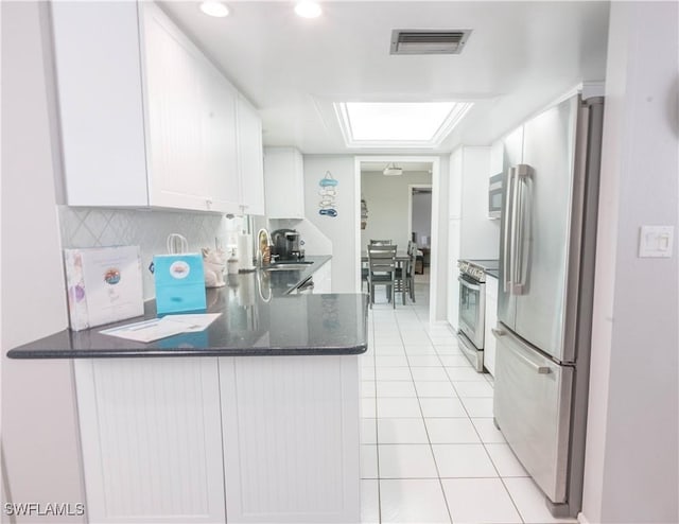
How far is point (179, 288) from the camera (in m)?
1.543
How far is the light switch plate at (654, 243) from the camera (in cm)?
124.9
